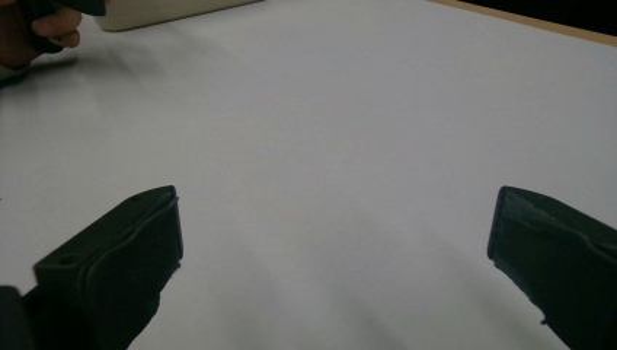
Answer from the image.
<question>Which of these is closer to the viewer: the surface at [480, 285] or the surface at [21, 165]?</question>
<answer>surface at [480, 285]</answer>
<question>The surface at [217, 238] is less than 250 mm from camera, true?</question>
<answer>yes</answer>
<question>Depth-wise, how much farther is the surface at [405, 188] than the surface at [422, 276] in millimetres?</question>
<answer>39</answer>
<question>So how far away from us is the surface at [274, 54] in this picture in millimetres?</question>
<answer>320</answer>
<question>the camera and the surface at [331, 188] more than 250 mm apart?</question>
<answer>no</answer>
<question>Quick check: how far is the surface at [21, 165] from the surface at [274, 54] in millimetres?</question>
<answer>223</answer>
